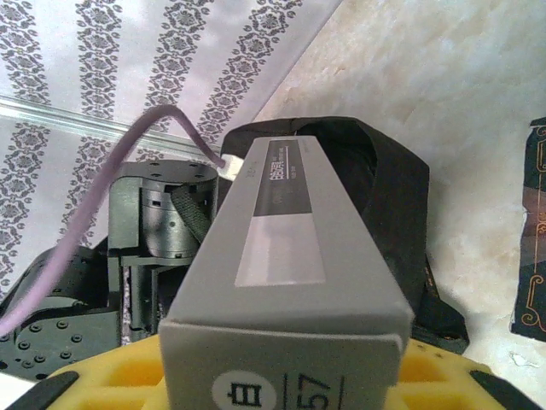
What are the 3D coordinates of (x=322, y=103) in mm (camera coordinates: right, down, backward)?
(76, -159, -510)

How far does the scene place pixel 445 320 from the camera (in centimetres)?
25.5

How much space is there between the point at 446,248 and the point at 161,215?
23.1 cm

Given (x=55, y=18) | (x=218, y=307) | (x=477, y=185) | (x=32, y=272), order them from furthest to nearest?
(x=55, y=18) > (x=477, y=185) > (x=32, y=272) > (x=218, y=307)

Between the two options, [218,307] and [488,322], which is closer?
[218,307]

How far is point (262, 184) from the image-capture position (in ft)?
0.343

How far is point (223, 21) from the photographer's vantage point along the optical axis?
0.581 meters

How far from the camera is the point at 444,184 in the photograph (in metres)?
0.294

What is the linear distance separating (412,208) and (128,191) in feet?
0.666

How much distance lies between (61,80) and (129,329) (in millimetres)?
695

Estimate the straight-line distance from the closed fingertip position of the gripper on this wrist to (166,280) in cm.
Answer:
15.2

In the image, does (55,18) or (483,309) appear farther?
(55,18)

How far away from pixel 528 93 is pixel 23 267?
870 mm

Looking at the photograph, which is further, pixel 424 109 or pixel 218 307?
pixel 424 109

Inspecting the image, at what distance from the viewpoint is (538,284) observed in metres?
0.205

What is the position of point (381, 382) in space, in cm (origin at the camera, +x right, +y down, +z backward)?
(1.7, 2.6, -5.1)

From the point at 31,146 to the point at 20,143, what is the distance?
22 mm

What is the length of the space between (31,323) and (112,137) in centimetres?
76.2

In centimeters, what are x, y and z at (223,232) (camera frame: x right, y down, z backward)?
(-1.1, 0.5, -7.5)

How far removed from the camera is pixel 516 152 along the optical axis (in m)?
0.243

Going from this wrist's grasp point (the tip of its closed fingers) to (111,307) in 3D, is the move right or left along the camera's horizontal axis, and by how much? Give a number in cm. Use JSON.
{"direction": "left", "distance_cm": 10.1}

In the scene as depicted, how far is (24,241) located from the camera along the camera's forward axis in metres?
0.713

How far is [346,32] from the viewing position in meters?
0.478

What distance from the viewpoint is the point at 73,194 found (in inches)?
30.93

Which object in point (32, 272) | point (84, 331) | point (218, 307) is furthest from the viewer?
point (32, 272)

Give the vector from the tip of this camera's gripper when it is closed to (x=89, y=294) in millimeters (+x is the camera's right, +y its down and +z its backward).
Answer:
(-118, 19, -118)

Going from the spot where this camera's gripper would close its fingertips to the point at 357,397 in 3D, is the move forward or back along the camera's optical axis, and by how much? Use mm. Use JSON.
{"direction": "back", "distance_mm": 42}
